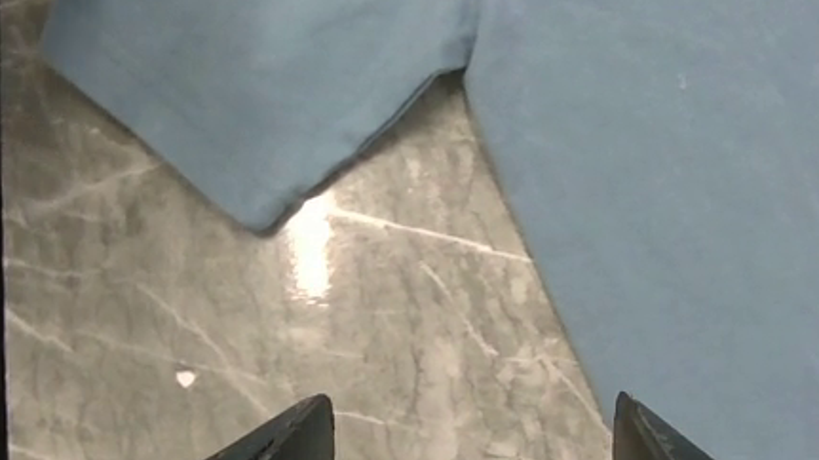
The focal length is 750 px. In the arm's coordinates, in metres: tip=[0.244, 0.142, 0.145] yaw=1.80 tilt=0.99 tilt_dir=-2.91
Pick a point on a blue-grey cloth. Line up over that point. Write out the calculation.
Blue-grey cloth: pixel (781, 124)
Going straight down, the gripper lands at: (492, 416)
Error right in the image ≈ 0.115 m
Error up in the image ≈ 0.113 m
Image right, in the arm's axes = (cos(yaw), sin(yaw)) = (cos(1.80), sin(1.80)) = (-0.227, 0.974)
Image up, in the arm's axes = (-sin(yaw), cos(yaw)) = (-0.974, -0.227)
Move = error right * image right + error up * image up = 0.115 * (-0.227, 0.974) + 0.113 * (-0.974, -0.227) = (-0.136, 0.086) m
Target = tip + move = (0.244, 0.142) + (-0.136, 0.086) = (0.108, 0.228) m
Length of the move = sqrt((-0.136)^2 + 0.086^2) = 0.161 m
Lined up before moving (within 0.02 m)? 0.161 >= 0.02, so no
